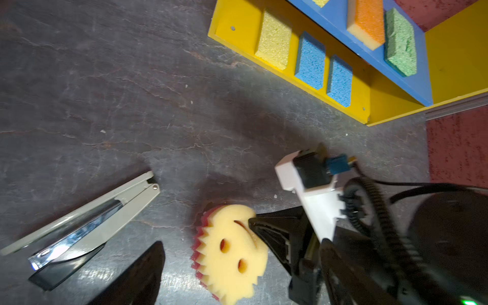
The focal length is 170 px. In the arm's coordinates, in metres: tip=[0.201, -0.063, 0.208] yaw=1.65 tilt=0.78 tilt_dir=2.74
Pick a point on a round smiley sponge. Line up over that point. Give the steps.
Round smiley sponge: pixel (229, 257)
Spot straight below the gripper: (189, 209)
Gap right in the picture ≈ 0.038 m
Gap up in the picture ≈ -0.045 m
Picture right, in the arm's axes = (cos(yaw), sin(yaw)) = (cos(1.65), sin(1.65)) = (-0.079, 0.997)
Picture up, in the arm's axes = (-sin(yaw), cos(yaw)) = (-0.997, -0.079)
Move = gap right * picture right + gap up * picture up = 0.038 * (-0.079, 0.997) + (-0.045) * (-0.997, -0.079) = (0.042, 0.041) m
New position = tip + move = (0.201, -0.063) + (0.042, 0.041) = (0.243, -0.022) m
Length of the move = sqrt(0.042^2 + 0.041^2) = 0.059 m
Lined up before moving (within 0.02 m)? 0.059 >= 0.02, so no
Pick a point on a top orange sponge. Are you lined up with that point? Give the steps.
Top orange sponge: pixel (365, 11)
Spot straight below the gripper: (189, 209)
Gap right in the picture ≈ 0.240 m
Gap up in the picture ≈ 0.299 m
Picture right, in the arm's axes = (cos(yaw), sin(yaw)) = (cos(1.65), sin(1.65)) = (-0.079, 0.997)
Picture up, in the arm's axes = (-sin(yaw), cos(yaw)) = (-0.997, -0.079)
Move = gap right * picture right + gap up * picture up = 0.240 * (-0.079, 0.997) + 0.299 * (-0.997, -0.079) = (-0.317, 0.216) m
New position = tip + move = (0.201, -0.063) + (-0.317, 0.216) = (-0.116, 0.153) m
Length of the move = sqrt((-0.317)^2 + 0.216^2) = 0.384 m
Lined up (within 0.02 m)? 0.384 >= 0.02, so no
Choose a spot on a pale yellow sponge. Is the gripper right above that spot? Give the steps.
Pale yellow sponge: pixel (273, 46)
Spot straight below the gripper: (189, 209)
Gap right in the picture ≈ 0.155 m
Gap up in the picture ≈ 0.316 m
Picture right, in the arm's axes = (cos(yaw), sin(yaw)) = (cos(1.65), sin(1.65)) = (-0.079, 0.997)
Picture up, in the arm's axes = (-sin(yaw), cos(yaw)) = (-0.997, -0.079)
Move = gap right * picture right + gap up * picture up = 0.155 * (-0.079, 0.997) + 0.316 * (-0.997, -0.079) = (-0.327, 0.130) m
New position = tip + move = (0.201, -0.063) + (-0.327, 0.130) = (-0.126, 0.067) m
Length of the move = sqrt((-0.327)^2 + 0.130^2) = 0.352 m
Lined up (within 0.02 m)? 0.352 >= 0.02, so no
